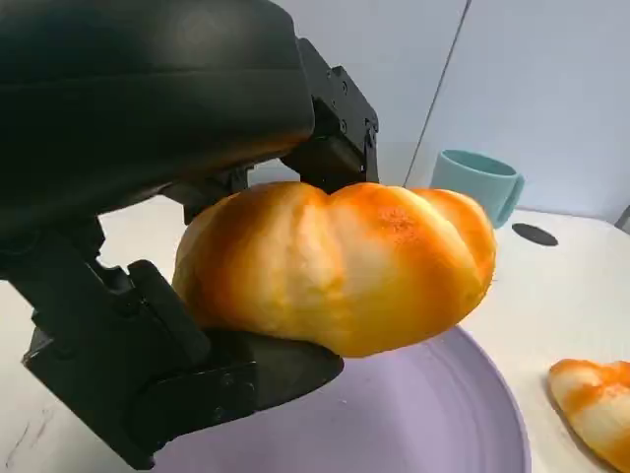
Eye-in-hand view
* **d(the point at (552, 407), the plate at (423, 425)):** 4.2 inches
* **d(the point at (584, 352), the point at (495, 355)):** 3.4 inches
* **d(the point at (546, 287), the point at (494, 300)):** 3.2 inches
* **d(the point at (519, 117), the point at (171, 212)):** 16.4 inches
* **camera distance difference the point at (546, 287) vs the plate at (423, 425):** 7.0 inches
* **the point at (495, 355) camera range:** 11.5 inches
